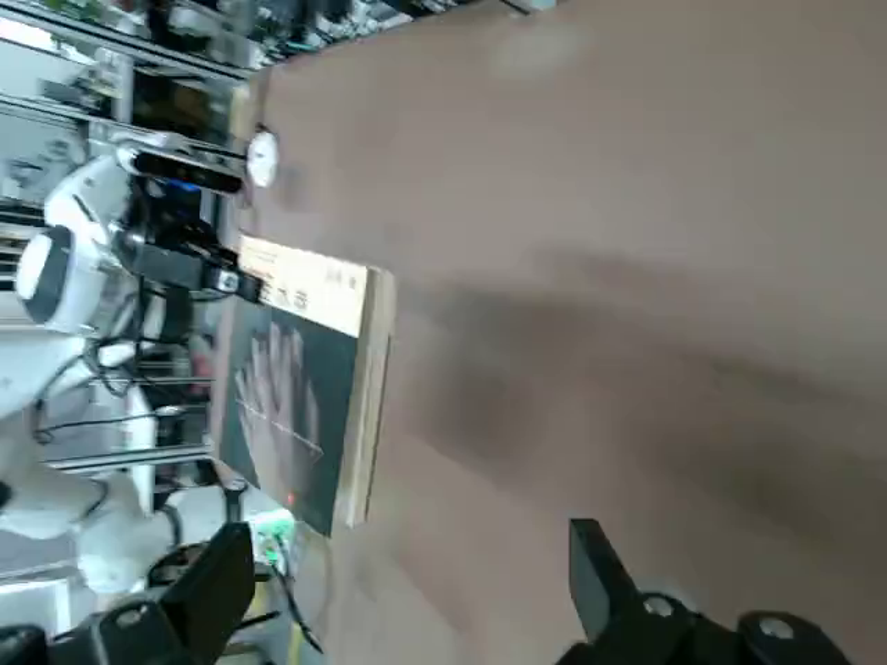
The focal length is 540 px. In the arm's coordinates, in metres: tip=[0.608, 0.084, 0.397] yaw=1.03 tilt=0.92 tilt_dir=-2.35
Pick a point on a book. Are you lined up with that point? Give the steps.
Book: at (297, 402)
Going straight down, the gripper lands at: (854, 427)
Offset right in the image ≈ -0.285 m
Offset up in the image ≈ 0.020 m
Image right, in the arm's axes = (cos(yaw), sin(yaw)) = (cos(1.03), sin(1.03)) = (0.515, 0.857)
Image up, in the arm's axes = (-sin(yaw), cos(yaw)) = (-0.857, 0.515)
Move = offset right · image right + offset up · image up = -0.285 · (0.515, 0.857) + 0.020 · (-0.857, 0.515) = (-0.164, -0.234) m
New position = tip + move = (0.608, 0.084) + (-0.164, -0.234) = (0.444, -0.150) m
Distance to move = √((-0.164)² + (-0.234)²) = 0.286 m
Lined up (within 0.02 m)? 0.286 ≥ 0.02, so no
